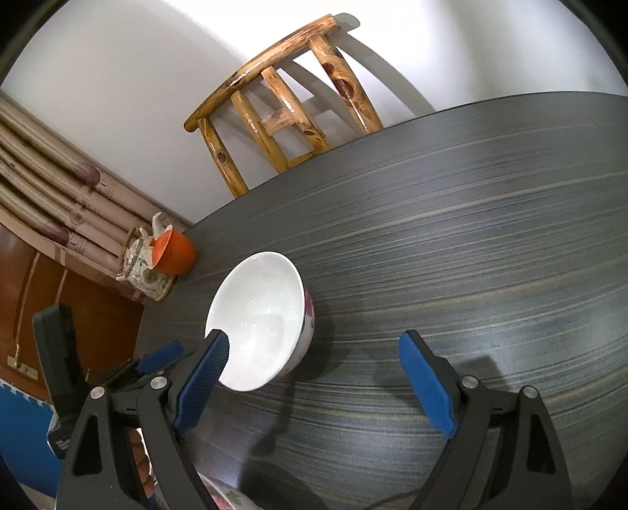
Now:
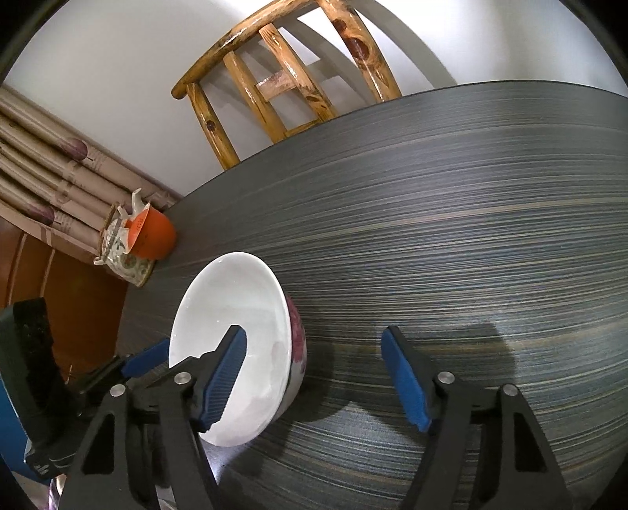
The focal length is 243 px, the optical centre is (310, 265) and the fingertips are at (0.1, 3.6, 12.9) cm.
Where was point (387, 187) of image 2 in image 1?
[382, 198]
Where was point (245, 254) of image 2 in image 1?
[272, 253]
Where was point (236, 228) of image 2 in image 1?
[251, 242]
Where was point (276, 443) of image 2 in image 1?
[290, 425]
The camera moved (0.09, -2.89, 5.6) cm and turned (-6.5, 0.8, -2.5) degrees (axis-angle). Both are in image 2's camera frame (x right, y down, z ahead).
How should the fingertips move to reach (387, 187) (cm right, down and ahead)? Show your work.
Same point in image 1: (382, 198)
Lens distortion: too large to triangulate
Depth by eye ≈ 15.8 cm
Right of the camera ≈ 5.4 cm
Down from the camera ≈ -5.5 cm
From the fingertips = (right, down, depth) - fingertips = (5.4, -5.5, 15.8) - (0.1, 3.6, 12.9) = (5.3, -9.1, 2.9) cm
Would the fingertips close on that exact spot? no
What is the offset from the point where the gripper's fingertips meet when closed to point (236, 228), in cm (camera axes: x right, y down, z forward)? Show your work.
Same point in image 1: (251, 242)
Lens distortion: small
Without the rotation = (251, 242) rotated by (6.5, -0.8, 2.5) degrees = (248, 211)
Parallax in y = 211 - 228 = -17 px
Pixels from centre = 211 - 265 = -54 px
Depth = (focal length * move down - pixels from centre * move ahead) / parallax = (243 * (-2.89) - (-54) * 5.6) / (-17) = (-702.27 - (-302.4)) / (-17) = -399.87 / (-17) = 23.5 cm
Right of the camera ≈ -7.5 cm
Down from the camera ≈ -3.8 cm
From the fingertips = (right, down, depth) - fingertips = (-7.5, -3.8, 23.5) - (0.1, 3.6, 12.9) = (-7.6, -7.4, 10.6) cm
Would the fingertips close on that exact spot? no
